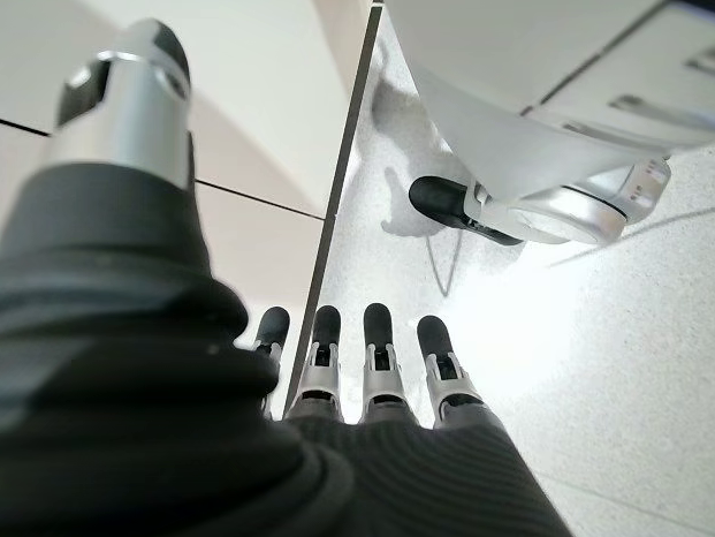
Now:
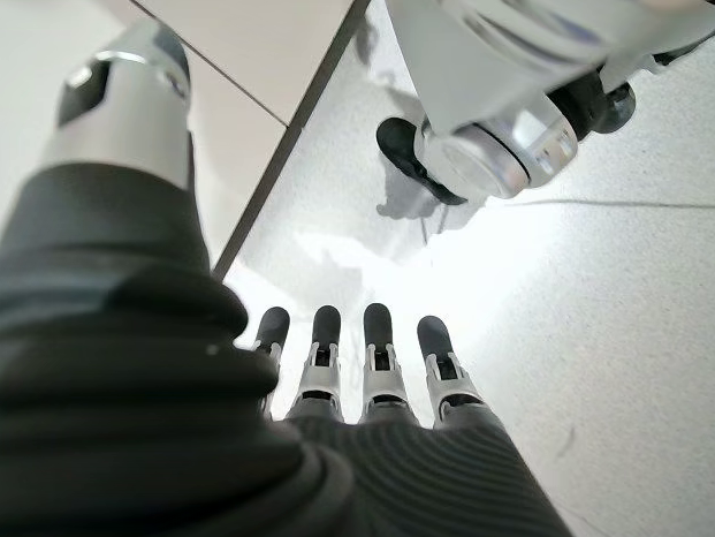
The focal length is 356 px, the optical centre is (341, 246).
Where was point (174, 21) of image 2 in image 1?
[216, 176]
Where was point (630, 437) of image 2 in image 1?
out of view
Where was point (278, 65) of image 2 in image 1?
[304, 171]
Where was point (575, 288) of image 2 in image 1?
[680, 293]
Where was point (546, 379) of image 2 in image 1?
[688, 404]
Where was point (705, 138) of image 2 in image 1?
out of view
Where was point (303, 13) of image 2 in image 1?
[315, 119]
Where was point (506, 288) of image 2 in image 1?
[604, 315]
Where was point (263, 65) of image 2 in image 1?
[293, 177]
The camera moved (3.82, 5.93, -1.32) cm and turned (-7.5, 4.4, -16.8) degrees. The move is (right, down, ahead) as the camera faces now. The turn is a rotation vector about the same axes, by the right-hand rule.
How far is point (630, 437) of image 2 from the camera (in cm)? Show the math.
In image 1: out of view, so can't triangulate
Estimated depth ≈ 57.2 cm
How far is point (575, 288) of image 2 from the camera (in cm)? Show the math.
In image 1: (680, 293)
Lens distortion: too large to triangulate
Estimated depth ≈ 57.0 cm
